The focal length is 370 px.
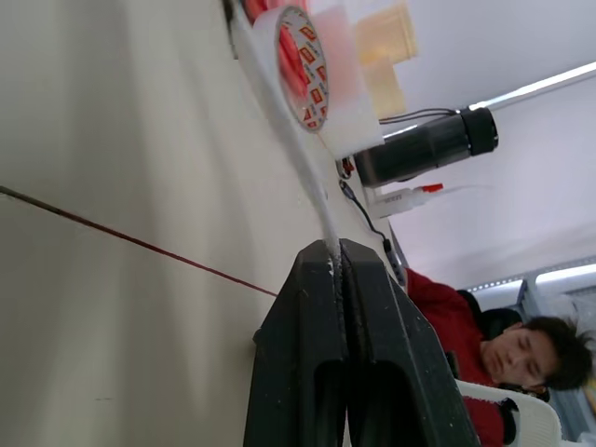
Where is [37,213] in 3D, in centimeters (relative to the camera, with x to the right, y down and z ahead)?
(-5.8, -0.2, 8.1)

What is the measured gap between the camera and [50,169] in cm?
8.7

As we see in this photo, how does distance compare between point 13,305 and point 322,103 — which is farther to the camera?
point 322,103

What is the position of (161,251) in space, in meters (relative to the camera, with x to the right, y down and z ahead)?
(-0.043, 0.009, 0.115)

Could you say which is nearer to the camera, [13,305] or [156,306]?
[13,305]

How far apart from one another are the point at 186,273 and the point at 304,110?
0.736 feet

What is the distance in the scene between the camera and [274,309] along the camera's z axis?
71 mm

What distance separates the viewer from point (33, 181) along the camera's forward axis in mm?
82

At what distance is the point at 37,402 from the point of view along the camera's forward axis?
0.228 feet

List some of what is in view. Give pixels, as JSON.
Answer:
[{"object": "thin white strip", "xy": [306, 177]}]

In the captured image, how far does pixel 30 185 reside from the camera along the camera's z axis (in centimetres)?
8.1

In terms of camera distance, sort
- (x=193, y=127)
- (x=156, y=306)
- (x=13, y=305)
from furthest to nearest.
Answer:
(x=193, y=127), (x=156, y=306), (x=13, y=305)

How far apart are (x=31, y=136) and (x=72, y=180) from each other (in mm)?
13

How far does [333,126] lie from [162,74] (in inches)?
10.36

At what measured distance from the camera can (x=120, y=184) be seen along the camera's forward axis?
0.350 ft

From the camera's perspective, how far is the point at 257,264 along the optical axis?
171 millimetres

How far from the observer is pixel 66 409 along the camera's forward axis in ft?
0.242
